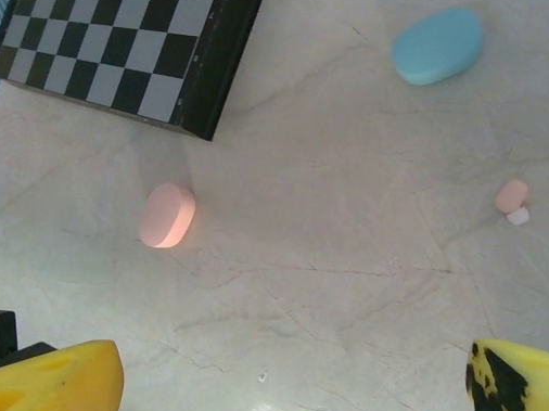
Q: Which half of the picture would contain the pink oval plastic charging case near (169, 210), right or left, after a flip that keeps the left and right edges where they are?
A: left
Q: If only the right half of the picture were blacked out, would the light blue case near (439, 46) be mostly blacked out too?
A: yes
